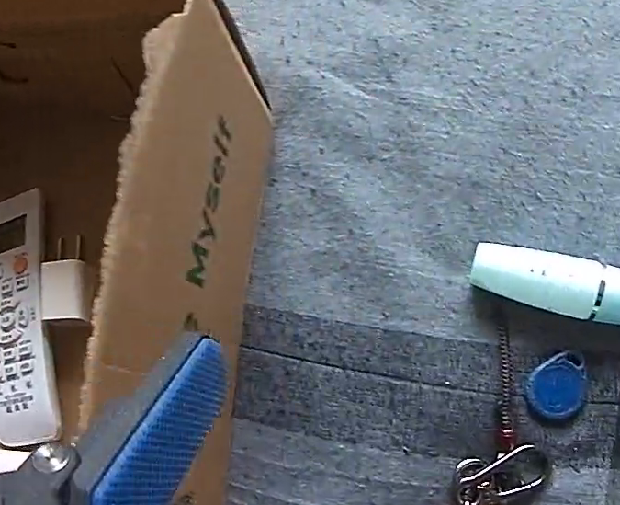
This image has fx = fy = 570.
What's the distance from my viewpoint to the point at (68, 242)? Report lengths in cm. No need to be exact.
Roughly 29 centimeters from the viewpoint.
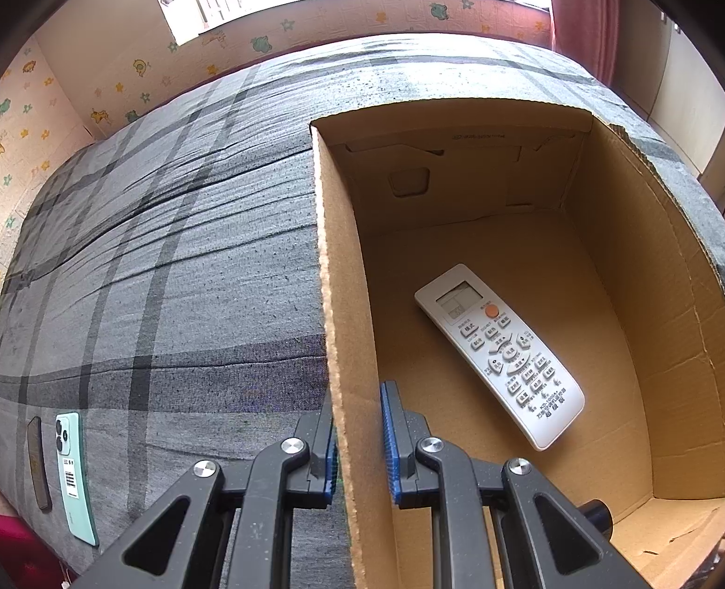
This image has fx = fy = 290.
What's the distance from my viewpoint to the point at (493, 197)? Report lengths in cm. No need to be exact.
Roughly 21 centimeters from the viewpoint.
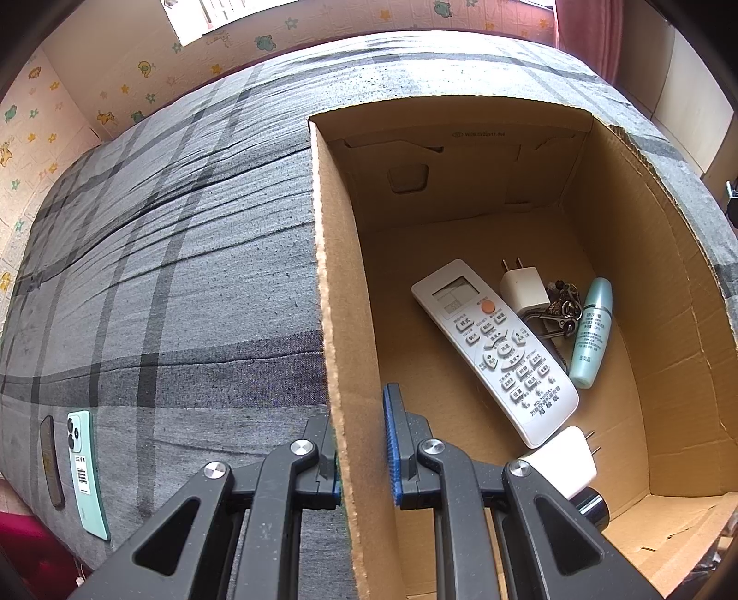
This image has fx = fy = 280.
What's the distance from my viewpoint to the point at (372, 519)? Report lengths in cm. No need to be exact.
Roughly 7 centimeters from the viewpoint.
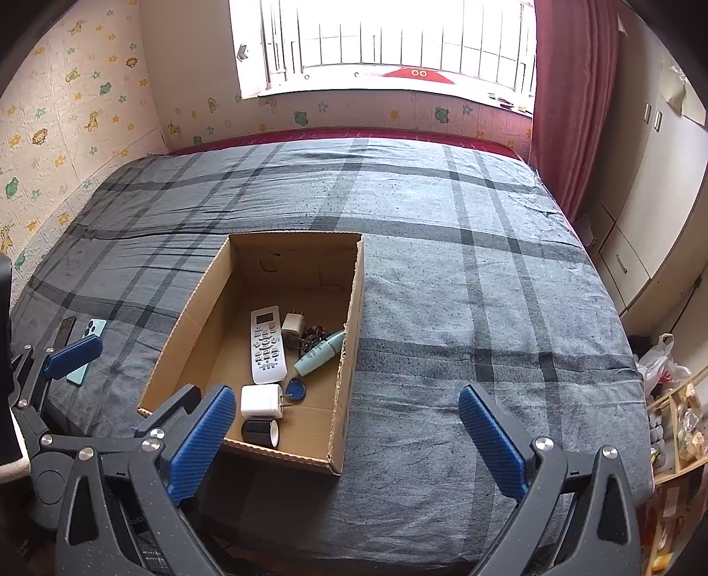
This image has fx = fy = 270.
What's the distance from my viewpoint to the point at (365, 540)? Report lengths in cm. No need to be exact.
Roughly 22 centimeters from the viewpoint.
